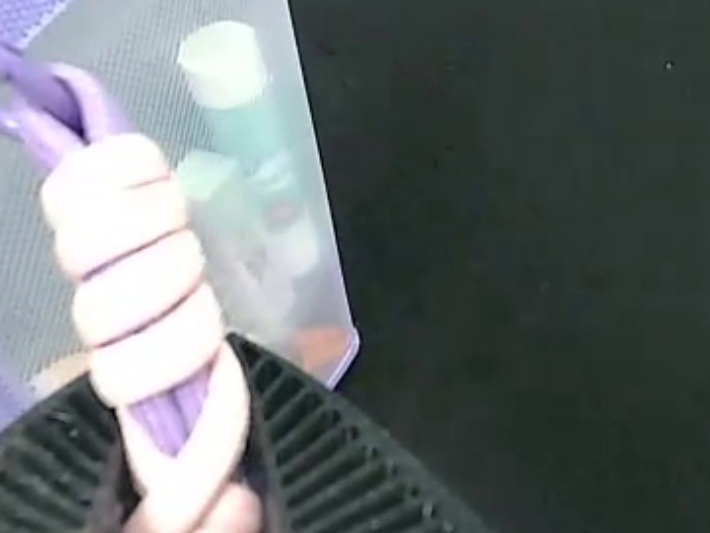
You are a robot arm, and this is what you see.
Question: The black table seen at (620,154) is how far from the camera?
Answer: 0.355 meters.

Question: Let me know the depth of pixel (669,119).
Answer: 0.361 meters.

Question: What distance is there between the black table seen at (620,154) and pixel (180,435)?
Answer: 0.285 meters.

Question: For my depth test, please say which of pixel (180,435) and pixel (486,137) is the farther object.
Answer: Pixel (486,137).

